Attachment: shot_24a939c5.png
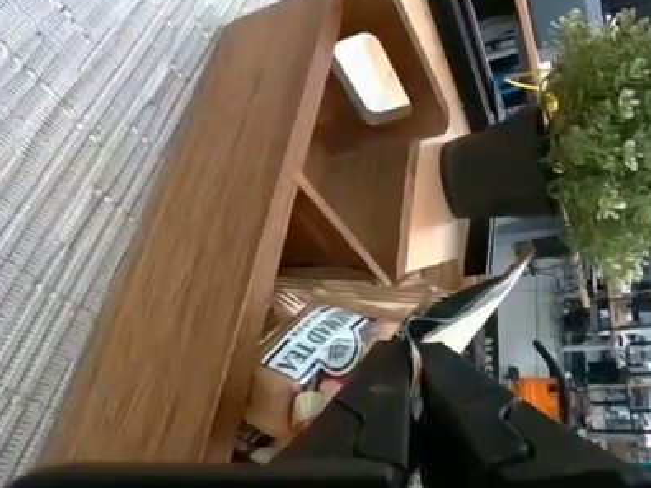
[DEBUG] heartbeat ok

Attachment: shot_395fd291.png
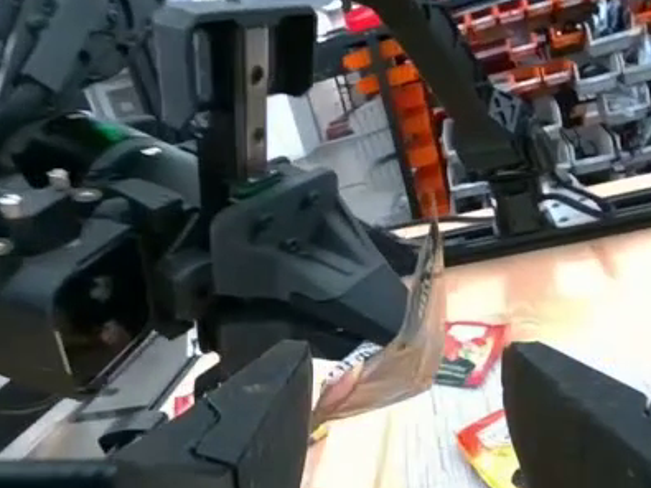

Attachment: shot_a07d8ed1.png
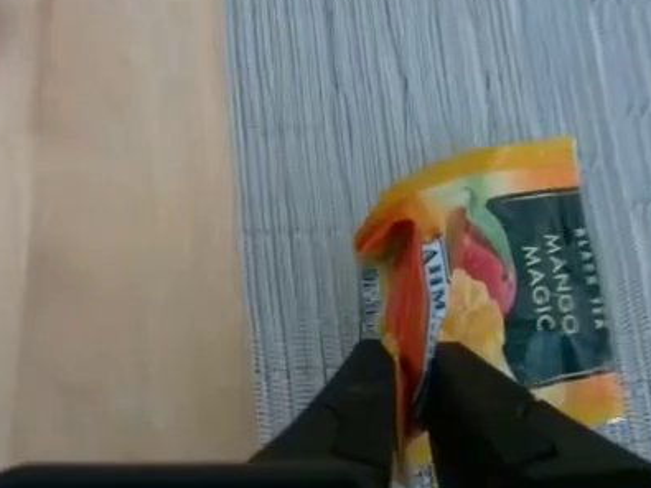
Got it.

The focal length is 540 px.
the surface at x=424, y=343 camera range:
9.3 centimeters
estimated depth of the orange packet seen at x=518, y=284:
10.8 centimeters
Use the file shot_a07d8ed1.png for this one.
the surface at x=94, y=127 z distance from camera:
12.9 centimeters
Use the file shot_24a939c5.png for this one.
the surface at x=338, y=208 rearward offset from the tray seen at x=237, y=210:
7.7 centimeters
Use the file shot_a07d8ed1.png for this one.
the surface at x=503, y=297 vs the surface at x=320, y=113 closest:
the surface at x=503, y=297
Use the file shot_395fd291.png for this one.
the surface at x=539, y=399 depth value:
8.5 centimeters
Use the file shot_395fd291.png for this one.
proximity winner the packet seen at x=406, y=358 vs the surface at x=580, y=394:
the surface at x=580, y=394
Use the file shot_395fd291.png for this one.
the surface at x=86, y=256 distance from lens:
16.9 centimeters
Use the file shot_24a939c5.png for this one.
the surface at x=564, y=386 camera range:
342.2 centimeters
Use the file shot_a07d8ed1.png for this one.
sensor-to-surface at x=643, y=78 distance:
13.3 centimeters
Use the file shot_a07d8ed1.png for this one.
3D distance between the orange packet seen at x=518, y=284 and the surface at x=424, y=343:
2.8 centimeters
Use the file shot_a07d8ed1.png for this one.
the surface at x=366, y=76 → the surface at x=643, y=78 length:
7.2 centimeters
